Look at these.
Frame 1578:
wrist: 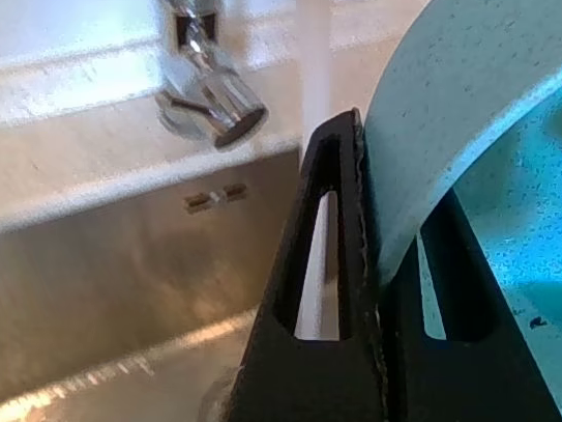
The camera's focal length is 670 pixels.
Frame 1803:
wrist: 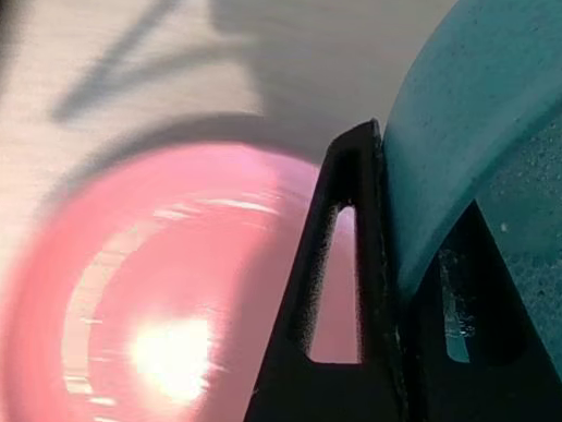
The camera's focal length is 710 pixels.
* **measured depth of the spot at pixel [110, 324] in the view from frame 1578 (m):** 0.60
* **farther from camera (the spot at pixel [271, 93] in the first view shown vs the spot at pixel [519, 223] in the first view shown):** spot at pixel [271, 93] in the first view shown
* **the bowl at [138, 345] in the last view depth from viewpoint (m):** 0.33
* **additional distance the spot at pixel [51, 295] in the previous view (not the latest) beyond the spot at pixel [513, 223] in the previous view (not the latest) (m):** 0.37
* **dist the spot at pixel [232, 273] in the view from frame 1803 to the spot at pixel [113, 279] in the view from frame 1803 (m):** 0.05
